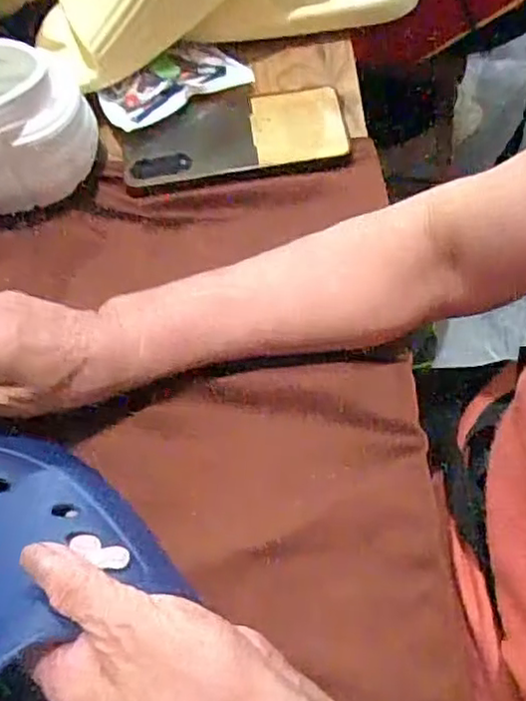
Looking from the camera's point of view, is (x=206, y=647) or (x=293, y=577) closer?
(x=206, y=647)

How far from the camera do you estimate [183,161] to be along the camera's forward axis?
1.520ft

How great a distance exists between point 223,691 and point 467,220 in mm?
257

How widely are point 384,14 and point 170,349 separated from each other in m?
0.338

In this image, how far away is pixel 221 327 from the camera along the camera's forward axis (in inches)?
14.94

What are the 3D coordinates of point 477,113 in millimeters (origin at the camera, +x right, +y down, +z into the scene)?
(335, -370, 990)

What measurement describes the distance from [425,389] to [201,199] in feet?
0.664

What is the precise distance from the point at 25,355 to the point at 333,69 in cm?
33.0

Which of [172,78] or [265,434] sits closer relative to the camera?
[265,434]

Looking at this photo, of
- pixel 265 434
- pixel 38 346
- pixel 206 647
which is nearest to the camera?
pixel 206 647

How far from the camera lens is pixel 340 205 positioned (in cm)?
44.9

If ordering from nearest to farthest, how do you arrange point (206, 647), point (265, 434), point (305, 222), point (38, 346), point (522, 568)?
1. point (206, 647)
2. point (522, 568)
3. point (38, 346)
4. point (265, 434)
5. point (305, 222)

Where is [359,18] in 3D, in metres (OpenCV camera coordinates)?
(0.077, -0.268, 0.511)

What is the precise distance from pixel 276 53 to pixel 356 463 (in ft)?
1.096

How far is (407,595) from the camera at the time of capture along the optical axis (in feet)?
1.147

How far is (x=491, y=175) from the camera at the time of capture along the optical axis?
350 mm

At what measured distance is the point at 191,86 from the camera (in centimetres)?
48.5

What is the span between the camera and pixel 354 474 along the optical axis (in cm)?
37.7

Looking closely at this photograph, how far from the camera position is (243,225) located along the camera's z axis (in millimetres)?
446

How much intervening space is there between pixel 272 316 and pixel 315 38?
11.01 inches

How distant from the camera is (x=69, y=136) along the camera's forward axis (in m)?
0.441

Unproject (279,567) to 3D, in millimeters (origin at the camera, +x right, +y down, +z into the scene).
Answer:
(9, 115, 362)
